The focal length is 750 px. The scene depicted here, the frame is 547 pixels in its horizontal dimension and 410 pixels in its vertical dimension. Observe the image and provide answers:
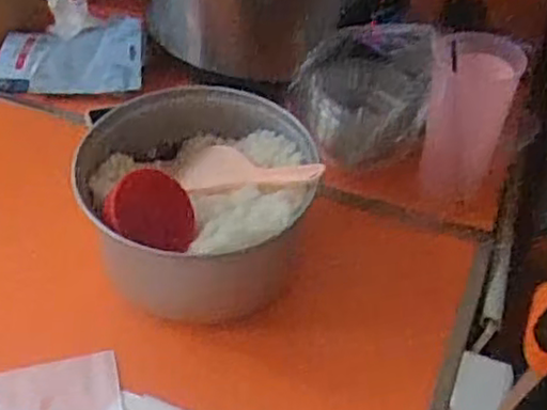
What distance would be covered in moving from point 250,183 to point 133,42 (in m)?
0.391

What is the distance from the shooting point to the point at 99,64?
1.047m

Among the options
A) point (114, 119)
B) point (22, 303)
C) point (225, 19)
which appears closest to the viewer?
point (114, 119)

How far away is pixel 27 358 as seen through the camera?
1.138 metres

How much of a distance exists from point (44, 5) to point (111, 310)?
466 mm

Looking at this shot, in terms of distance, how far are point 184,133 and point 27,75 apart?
0.349 metres

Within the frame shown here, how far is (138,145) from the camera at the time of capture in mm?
802

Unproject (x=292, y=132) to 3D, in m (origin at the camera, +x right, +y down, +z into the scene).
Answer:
(0.020, -0.079, 0.818)

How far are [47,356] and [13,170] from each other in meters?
0.309

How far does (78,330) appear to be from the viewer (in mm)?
1158

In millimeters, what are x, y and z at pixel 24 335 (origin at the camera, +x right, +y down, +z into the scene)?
(-376, 197, 1128)

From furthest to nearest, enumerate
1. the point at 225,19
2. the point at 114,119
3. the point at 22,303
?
1. the point at 22,303
2. the point at 225,19
3. the point at 114,119

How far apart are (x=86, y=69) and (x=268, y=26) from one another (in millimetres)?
269

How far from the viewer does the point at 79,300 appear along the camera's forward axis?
1.148m

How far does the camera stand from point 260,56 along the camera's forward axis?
3.338ft

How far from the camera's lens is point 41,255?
109.1 centimetres

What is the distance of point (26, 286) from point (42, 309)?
4.8 centimetres

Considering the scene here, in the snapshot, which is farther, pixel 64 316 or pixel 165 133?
pixel 64 316

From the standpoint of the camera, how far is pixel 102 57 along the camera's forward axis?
1.055m

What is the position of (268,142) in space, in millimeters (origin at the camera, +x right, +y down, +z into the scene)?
(-5, -69, 820)

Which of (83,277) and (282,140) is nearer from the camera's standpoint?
(282,140)

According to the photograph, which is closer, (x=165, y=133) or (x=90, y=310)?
(x=165, y=133)

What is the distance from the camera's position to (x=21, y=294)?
1.103 meters
